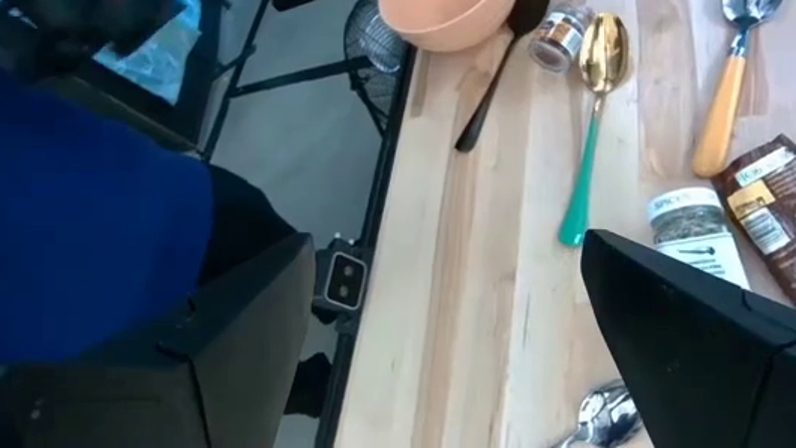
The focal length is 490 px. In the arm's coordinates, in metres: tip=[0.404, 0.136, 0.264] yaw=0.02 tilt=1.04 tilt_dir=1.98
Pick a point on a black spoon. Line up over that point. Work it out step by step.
Black spoon: at (529, 8)
Spot straight below the gripper: (665, 400)
Offset right in the image ≈ -0.030 m
Offset up in the image ≈ 0.357 m
Image right, in the arm's axes = (cos(yaw), sin(yaw)) = (cos(0.02), sin(0.02)) = (1.000, 0.020)
Image up, in the arm's axes = (-sin(yaw), cos(yaw)) = (-0.020, 1.000)
Move = offset right * image right + offset up * image up = -0.030 * (1.000, 0.020) + 0.357 * (-0.020, 1.000) = (-0.037, 0.356) m
Target = tip + move = (0.404, 0.136) + (-0.037, 0.356) = (0.367, 0.492) m
Length of the move = sqrt((-0.037)^2 + 0.356^2) = 0.358 m
Lined up already (within 0.02 m)? 0.358 >= 0.02, so no
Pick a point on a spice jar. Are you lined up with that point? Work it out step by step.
Spice jar: at (553, 45)
Spot straight below the gripper: (665, 400)
Offset right in the image ≈ -0.011 m
Offset up in the image ≈ 0.275 m
Image right, in the arm's axes = (cos(yaw), sin(yaw)) = (cos(0.02), sin(0.02)) = (1.000, 0.020)
Image up, in the arm's axes = (-sin(yaw), cos(yaw)) = (-0.020, 1.000)
Move = offset right * image right + offset up * image up = -0.011 * (1.000, 0.020) + 0.275 * (-0.020, 1.000) = (-0.017, 0.275) m
Target = tip + move = (0.404, 0.136) + (-0.017, 0.275) = (0.387, 0.411) m
Length of the move = sqrt((-0.017)^2 + 0.275^2) = 0.276 m
Lined up (within 0.02 m)? 0.276 >= 0.02, so no
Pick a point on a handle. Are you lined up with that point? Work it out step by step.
Handle: at (709, 158)
Spot straight below the gripper: (665, 400)
Offset right in the image ≈ 0.069 m
Offset up in the image ≈ 0.150 m
Image right, in the arm's axes = (cos(yaw), sin(yaw)) = (cos(0.02), sin(0.02)) = (1.000, 0.020)
Image up, in the arm's axes = (-sin(yaw), cos(yaw)) = (-0.020, 1.000)
Move = offset right * image right + offset up * image up = 0.069 * (1.000, 0.020) + 0.150 * (-0.020, 1.000) = (0.066, 0.151) m
Target = tip + move = (0.404, 0.136) + (0.066, 0.151) = (0.470, 0.287) m
Length of the move = sqrt(0.066^2 + 0.151^2) = 0.165 m
Lined up (within 0.02 m)? 0.165 >= 0.02, so no
